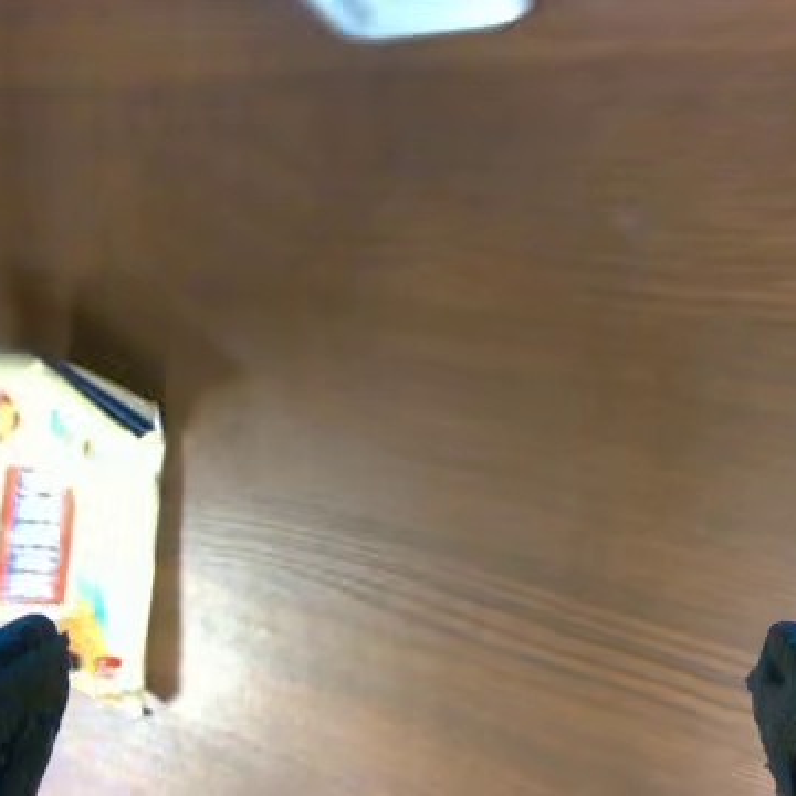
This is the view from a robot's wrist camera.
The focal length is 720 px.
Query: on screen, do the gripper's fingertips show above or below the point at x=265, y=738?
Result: In the photo, the gripper's fingertips are above the point at x=265, y=738.
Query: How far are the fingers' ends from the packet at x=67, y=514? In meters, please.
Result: 0.392 m, roughly.
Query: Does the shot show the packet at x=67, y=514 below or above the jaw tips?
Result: The packet at x=67, y=514 appears above the jaw tips in the shot.
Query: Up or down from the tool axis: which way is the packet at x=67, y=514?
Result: Move the gripper down.
